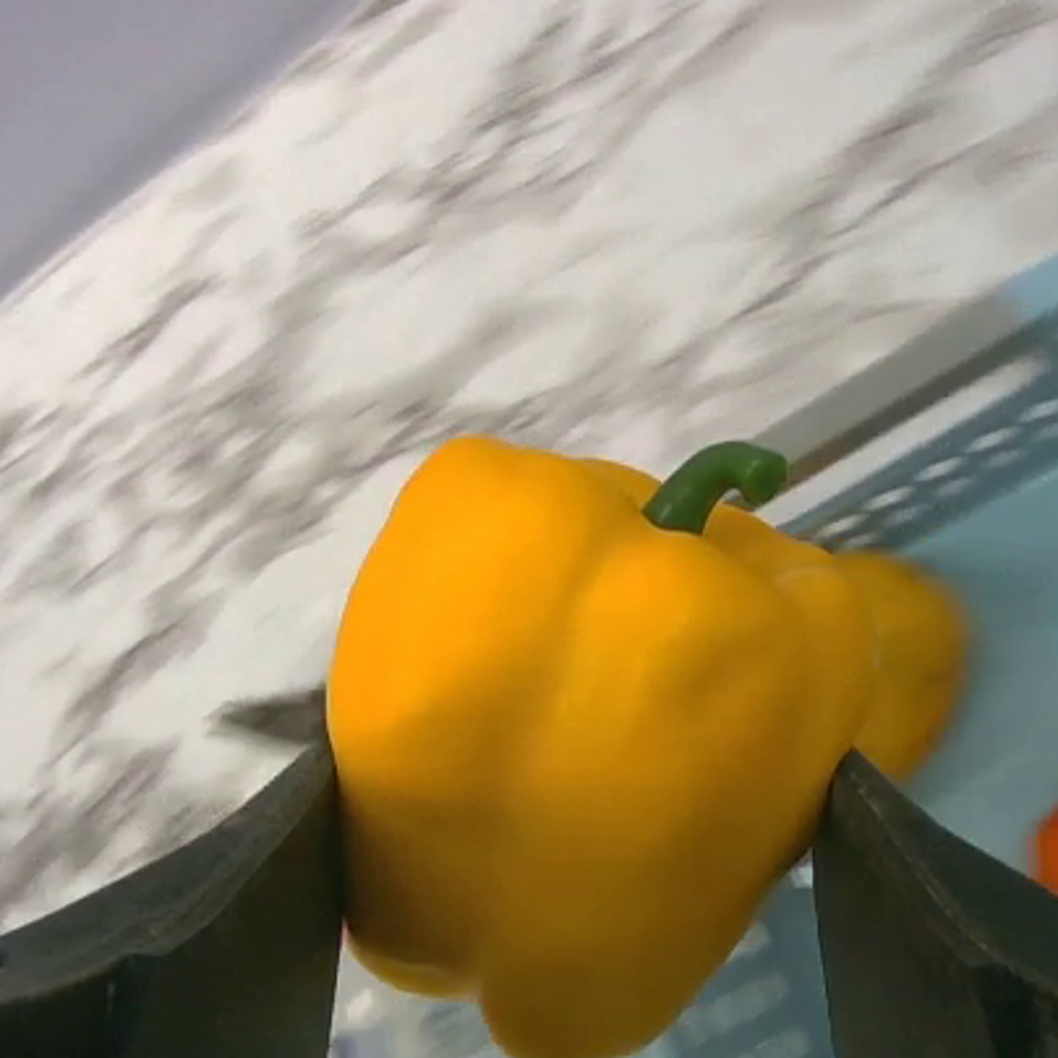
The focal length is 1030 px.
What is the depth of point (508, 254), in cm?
39.8
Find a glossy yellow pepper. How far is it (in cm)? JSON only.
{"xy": [596, 706], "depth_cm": 11.7}
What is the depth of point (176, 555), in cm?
47.1
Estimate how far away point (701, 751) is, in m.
0.12
